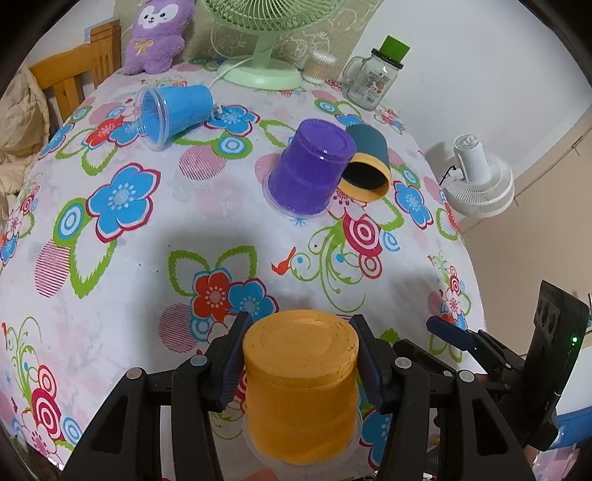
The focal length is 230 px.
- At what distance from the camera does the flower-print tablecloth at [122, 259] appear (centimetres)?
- ~15.1 cm
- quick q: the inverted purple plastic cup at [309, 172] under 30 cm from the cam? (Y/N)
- Y
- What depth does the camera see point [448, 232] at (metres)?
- ~0.313 m
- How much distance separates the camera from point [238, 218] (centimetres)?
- ~20.3 cm
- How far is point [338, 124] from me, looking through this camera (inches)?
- ~13.1 in
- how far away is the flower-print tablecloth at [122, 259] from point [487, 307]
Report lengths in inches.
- ~57.0 in
